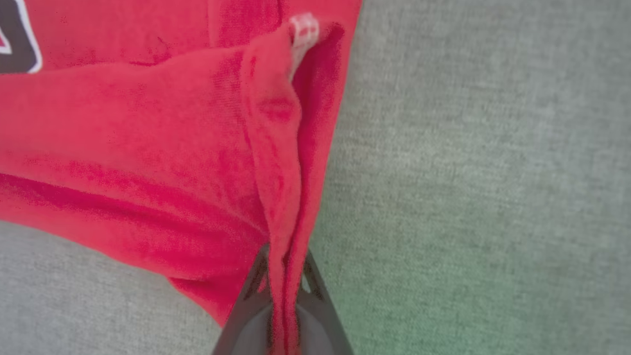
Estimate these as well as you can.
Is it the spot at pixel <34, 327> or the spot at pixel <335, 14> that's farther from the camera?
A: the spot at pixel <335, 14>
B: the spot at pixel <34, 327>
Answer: B
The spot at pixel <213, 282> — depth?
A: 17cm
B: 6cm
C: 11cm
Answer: C
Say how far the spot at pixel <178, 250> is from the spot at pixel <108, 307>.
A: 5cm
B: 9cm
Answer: A
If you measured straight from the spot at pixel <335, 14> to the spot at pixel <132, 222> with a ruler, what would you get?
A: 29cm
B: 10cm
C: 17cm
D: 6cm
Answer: B
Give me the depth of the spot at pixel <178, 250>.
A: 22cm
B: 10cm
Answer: B
